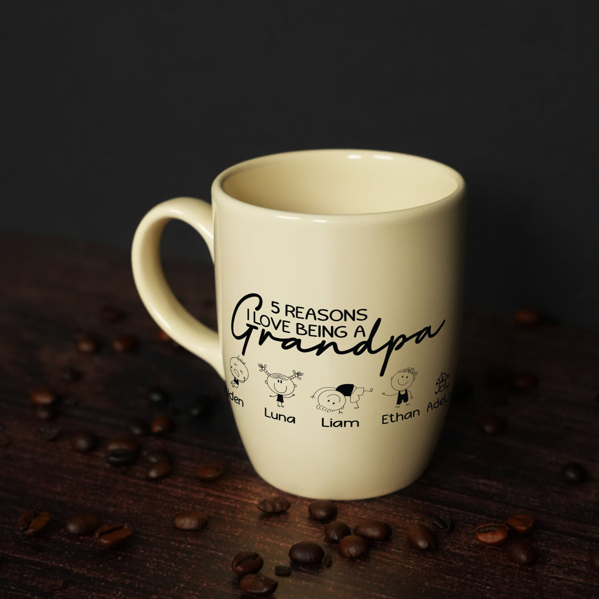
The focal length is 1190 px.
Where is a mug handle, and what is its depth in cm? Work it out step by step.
Position in the image: (160, 285)
Edges: (162, 203), (223, 379)
Span in the image = √((223 − 162)² + (379 − 203)²) = 186 px
Physical span ≈ 6.4 cm
Depth = focal length × physical span / span in the image = 1190 × 6.4 / 186 = 40.9 cm
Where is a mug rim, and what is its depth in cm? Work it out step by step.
Position in the image: (340, 151)
Edges: (212, 184), (464, 182)
Span in the image = √((464 − 212)² + (184 − 182)²) = 252 px
Physical span ≈ 8.2 cm
Depth = focal length × physical span / span in the image = 1190 × 8.2 / 252 = 38.7 cm
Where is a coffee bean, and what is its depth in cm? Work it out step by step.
Position in the image: (112, 534)
Edges: (95, 539), (132, 529)
Span in the image = √((132 − 95)² + (539 − 529)²) = 38 px
Physical span ≈ 1.2 cm
Depth = focal length × physical span / span in the image = 1190 × 1.2 / 38 = 37.6 cm
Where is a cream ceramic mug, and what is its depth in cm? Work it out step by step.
Position in the image: (326, 310)
Edges: (294, 152), (361, 497)
Span in the image = √((361 − 294)² + (497 − 152)²) = 351 px
Physical span ≈ 11.0 cm
Depth = focal length × physical span / span in the image = 1190 × 11.0 / 351 = 37.3 cm
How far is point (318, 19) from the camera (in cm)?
52.2
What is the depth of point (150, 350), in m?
0.497
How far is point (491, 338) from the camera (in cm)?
51.1
